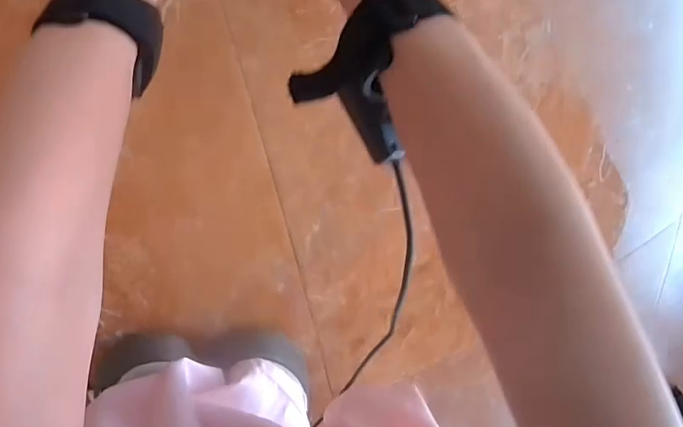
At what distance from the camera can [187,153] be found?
362mm

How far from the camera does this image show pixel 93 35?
0.177 meters

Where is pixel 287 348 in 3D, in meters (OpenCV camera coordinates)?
(-0.048, 0.129, 0.491)

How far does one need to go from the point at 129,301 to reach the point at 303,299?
15.8 centimetres

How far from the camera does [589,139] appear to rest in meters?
0.538

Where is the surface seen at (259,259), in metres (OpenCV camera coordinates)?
(-0.068, 0.038, 0.432)

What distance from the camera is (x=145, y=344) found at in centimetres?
43.5

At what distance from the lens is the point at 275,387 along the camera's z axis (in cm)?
43.0

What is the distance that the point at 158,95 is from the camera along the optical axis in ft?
1.098

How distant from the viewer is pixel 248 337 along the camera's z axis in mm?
473

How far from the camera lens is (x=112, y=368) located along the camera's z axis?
1.436ft

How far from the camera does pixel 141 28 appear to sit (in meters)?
0.196

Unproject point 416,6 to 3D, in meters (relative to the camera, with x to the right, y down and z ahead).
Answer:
(0.038, -0.094, 0.229)
